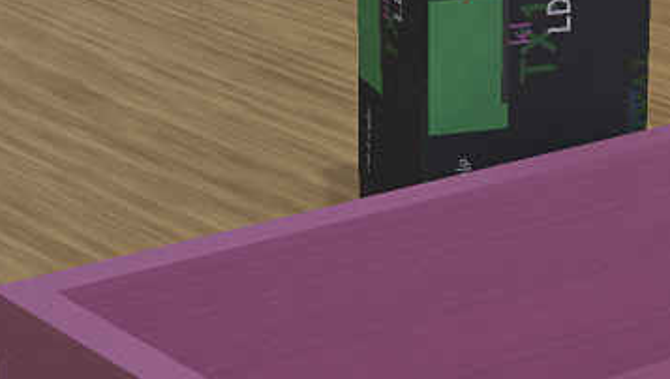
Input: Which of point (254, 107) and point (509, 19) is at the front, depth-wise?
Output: Point (509, 19)
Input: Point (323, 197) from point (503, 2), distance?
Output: 213 mm
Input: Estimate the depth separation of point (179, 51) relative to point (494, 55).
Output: 388 mm
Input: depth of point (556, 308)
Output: 780 mm
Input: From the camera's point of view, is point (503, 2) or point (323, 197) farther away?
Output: Point (323, 197)
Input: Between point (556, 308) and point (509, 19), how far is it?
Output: 88 mm
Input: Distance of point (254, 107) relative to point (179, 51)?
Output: 96 mm
